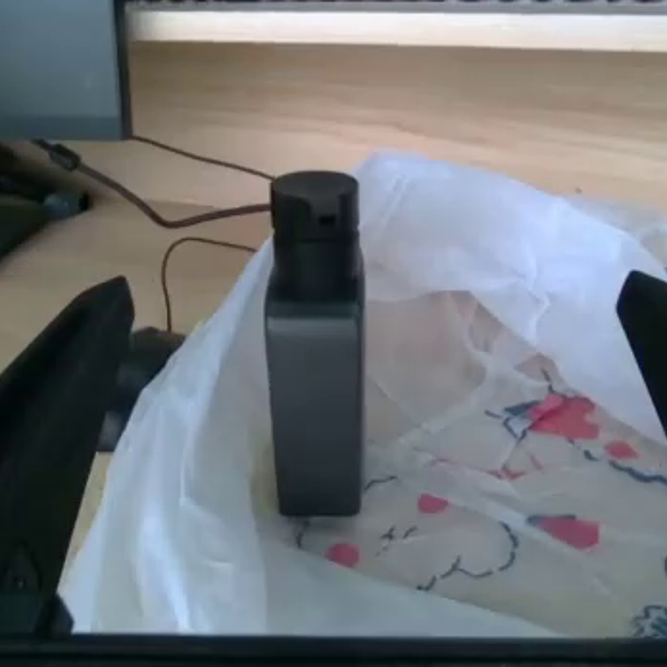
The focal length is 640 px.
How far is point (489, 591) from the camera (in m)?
0.243
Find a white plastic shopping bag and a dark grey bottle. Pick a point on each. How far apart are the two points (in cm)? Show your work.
White plastic shopping bag: at (548, 283), depth ≈ 35.9 cm
Dark grey bottle: at (314, 370), depth ≈ 23.3 cm
Difference across the image ≈ 13.4 cm
Depth difference = 35.9 − 23.3 = 12.6 cm
Straight-line distance = √(difference across the image² + depth difference²) = √(13.4² + 12.6²) = 18.4 cm
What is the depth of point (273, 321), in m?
0.226
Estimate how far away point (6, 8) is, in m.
0.414
